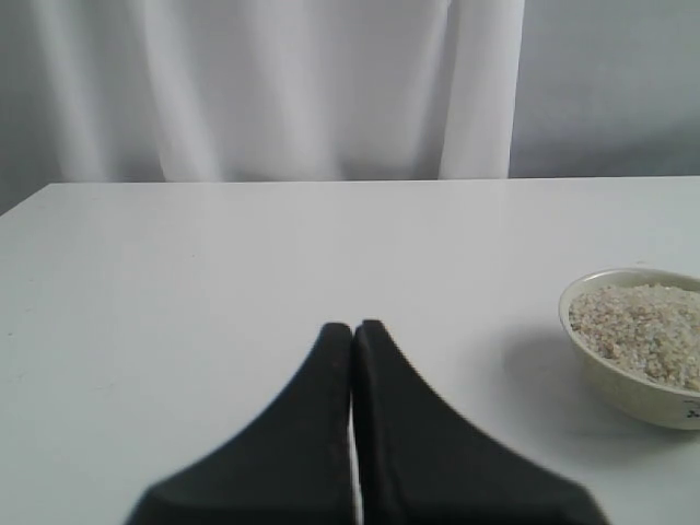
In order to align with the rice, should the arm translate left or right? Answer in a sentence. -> I'd say right.
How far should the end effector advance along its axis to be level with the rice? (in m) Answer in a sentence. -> I'd say 0.197 m.
